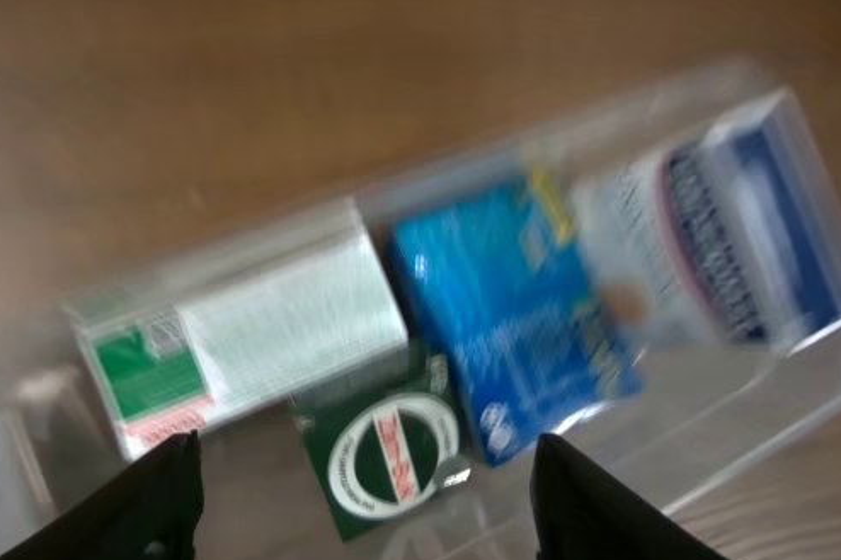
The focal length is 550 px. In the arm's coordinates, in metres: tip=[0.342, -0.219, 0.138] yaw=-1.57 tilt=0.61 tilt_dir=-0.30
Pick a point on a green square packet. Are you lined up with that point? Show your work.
Green square packet: pixel (378, 419)
Where the gripper would land if lowered vertically: (306, 392)
Gap right in the image ≈ 0.025 m
Gap up in the image ≈ -0.009 m
Image right, in the arm's axes = (cos(yaw), sin(yaw)) = (cos(-1.57), sin(-1.57)) = (0.001, -1.000)
Image up, in the arm's axes = (-sin(yaw), cos(yaw)) = (1.000, 0.001)
Move = gap right × image right + gap up × image up = 0.025 × (0.001, -1.000) + (-0.009) × (1.000, 0.001) = (-0.009, -0.025) m
Target = tip + move = (0.342, -0.219) + (-0.009, -0.025) = (0.333, -0.244) m
Length of the move = √((-0.009)² + (-0.025)²) = 0.027 m
Lined up (within 0.02 m)? 0.027 ≥ 0.02, so no
